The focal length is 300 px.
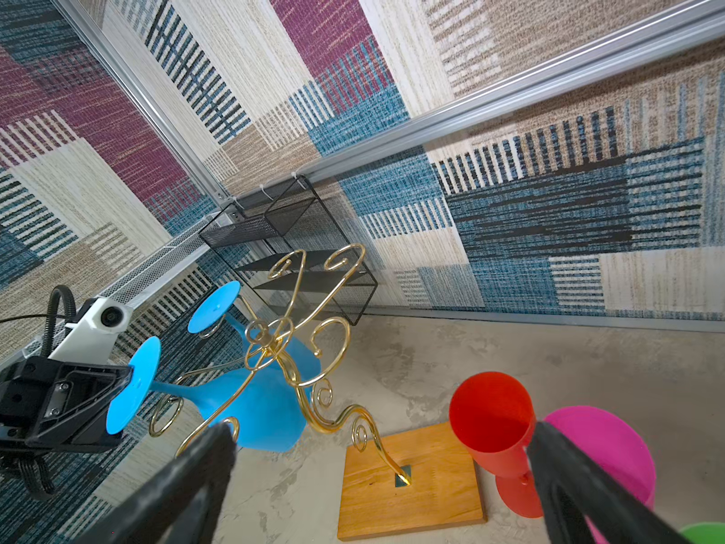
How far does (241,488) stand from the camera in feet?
2.07

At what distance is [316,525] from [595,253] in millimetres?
595

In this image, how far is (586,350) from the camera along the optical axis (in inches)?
18.13

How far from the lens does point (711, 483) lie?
29.7cm

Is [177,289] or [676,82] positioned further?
[177,289]

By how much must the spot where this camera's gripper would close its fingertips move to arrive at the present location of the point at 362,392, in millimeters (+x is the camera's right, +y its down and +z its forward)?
(-5, 186, 550)

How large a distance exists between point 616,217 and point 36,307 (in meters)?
1.05

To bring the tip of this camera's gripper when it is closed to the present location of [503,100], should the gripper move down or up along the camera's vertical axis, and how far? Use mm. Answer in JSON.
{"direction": "up", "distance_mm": 236}

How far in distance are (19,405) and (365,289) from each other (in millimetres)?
573

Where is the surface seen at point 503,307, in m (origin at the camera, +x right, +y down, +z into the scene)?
(0.297, 0.068, 0.622)

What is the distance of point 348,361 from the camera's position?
29.02 inches

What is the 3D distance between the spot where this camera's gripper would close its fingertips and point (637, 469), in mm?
274

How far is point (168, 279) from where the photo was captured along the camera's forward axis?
74.4cm

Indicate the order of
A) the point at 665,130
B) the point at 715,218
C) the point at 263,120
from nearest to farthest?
the point at 665,130, the point at 715,218, the point at 263,120

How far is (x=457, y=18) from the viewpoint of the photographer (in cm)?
35.9

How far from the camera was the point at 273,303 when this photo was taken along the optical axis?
40.10 inches

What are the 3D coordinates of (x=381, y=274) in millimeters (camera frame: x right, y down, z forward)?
(51, 5, 768)

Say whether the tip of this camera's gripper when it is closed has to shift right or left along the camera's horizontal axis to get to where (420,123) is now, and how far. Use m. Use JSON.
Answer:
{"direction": "right", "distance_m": 0.073}

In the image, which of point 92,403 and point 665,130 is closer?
point 92,403

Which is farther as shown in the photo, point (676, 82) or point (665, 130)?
point (665, 130)

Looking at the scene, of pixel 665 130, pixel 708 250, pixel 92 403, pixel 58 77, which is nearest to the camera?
pixel 92 403

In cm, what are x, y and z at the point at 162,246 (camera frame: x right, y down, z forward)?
(-50.4, -6.1, 81.1)

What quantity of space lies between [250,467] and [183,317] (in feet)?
1.32

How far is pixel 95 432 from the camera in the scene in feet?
1.00

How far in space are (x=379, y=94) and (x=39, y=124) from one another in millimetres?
708

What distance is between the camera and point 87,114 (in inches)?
28.20

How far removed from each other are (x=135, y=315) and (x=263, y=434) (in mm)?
629
